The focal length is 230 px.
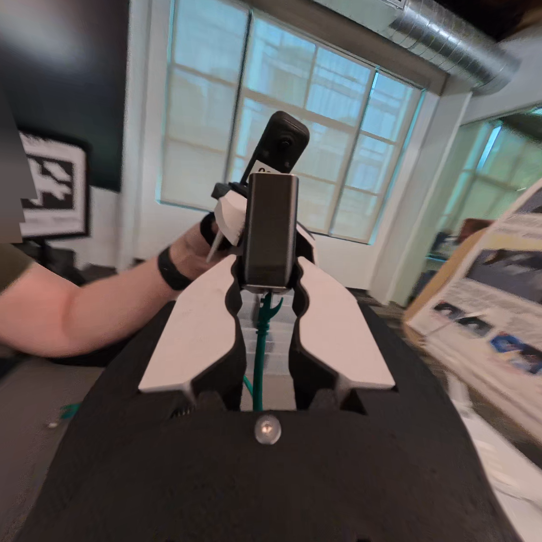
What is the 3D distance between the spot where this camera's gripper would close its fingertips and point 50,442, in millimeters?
323

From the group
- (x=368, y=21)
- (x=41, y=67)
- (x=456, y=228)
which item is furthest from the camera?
(x=456, y=228)

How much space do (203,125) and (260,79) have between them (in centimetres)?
80.6

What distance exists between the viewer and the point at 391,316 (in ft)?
9.478

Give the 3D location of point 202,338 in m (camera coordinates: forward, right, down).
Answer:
(0.077, -0.023, 0.023)

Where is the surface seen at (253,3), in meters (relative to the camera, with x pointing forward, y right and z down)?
(2.230, -0.167, -2.620)

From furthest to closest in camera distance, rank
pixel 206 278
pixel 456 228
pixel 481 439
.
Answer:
pixel 456 228 > pixel 481 439 > pixel 206 278

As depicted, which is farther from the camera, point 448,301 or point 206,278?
point 448,301

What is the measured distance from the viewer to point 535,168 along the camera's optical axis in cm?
370.4

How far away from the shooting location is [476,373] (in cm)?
29.3

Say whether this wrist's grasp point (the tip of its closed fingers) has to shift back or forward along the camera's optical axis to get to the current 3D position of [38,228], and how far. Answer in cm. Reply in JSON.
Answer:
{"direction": "forward", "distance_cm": 50.8}

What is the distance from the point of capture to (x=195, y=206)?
9.013 feet

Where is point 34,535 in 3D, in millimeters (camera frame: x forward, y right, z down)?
(40, -41, 46)

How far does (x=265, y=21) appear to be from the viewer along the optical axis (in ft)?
7.708

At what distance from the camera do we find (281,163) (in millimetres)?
247

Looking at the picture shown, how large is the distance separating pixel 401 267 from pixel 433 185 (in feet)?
3.552

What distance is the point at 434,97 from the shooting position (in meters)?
2.885

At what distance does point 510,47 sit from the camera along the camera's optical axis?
7.698 ft

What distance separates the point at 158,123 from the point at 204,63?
0.784 m

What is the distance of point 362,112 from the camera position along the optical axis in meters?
2.845

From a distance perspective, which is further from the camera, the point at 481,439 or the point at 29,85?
the point at 29,85

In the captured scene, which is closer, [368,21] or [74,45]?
[74,45]

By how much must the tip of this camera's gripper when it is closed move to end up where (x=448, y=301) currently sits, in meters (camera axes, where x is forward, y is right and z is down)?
(0.226, 0.291, 0.056)

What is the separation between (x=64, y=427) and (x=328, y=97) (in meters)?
3.444

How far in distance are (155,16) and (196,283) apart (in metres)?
3.298

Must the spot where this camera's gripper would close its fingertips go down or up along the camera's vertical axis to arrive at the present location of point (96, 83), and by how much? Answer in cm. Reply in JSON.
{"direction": "up", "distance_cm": 86.0}

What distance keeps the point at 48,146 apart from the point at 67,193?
128 millimetres
